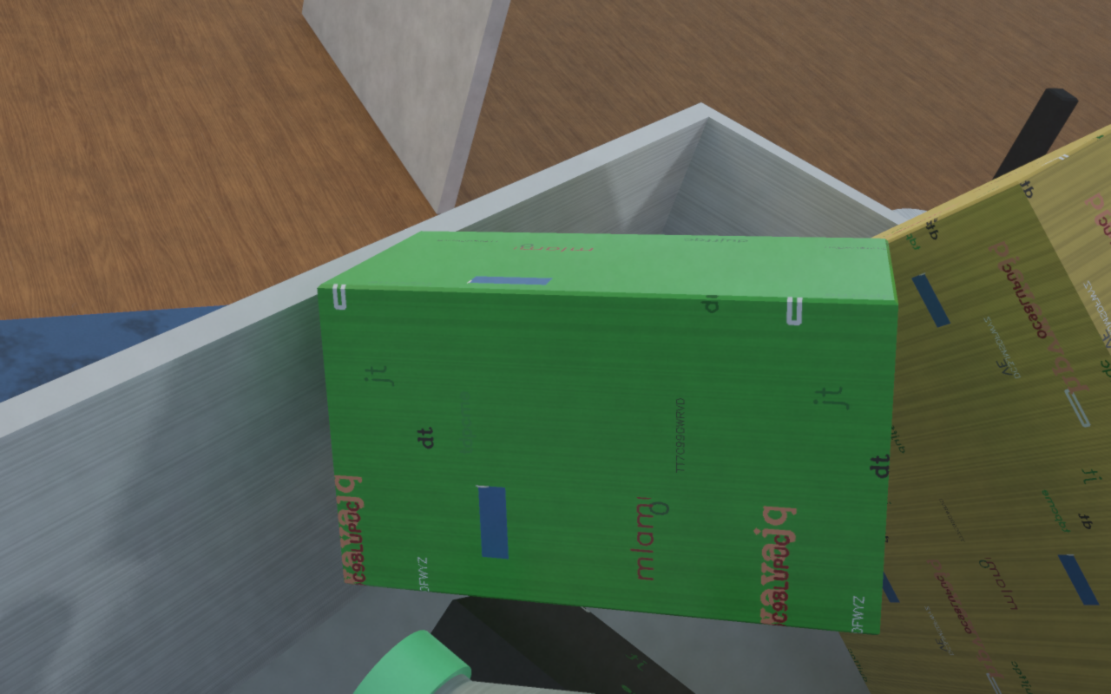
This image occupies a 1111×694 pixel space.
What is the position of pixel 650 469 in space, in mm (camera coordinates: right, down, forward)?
(21, 27, 251)

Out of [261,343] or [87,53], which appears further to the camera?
[87,53]

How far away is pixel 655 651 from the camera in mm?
444

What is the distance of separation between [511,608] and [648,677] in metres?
0.052

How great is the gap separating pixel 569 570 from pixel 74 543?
0.374 ft

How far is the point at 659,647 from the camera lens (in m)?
0.447

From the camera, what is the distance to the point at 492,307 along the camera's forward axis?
24.9 centimetres

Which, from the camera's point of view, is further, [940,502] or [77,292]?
[77,292]

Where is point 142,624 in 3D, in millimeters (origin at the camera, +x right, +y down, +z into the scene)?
(-111, 75, 306)

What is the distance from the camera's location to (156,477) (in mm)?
272

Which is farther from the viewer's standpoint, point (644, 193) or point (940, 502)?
point (644, 193)

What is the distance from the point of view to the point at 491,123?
7.356 ft

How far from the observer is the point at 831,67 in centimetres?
307.5

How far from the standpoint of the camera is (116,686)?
12.35 inches

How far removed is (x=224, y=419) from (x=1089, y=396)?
208 millimetres

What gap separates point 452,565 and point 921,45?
3.530 meters

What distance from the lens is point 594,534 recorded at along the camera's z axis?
259 mm
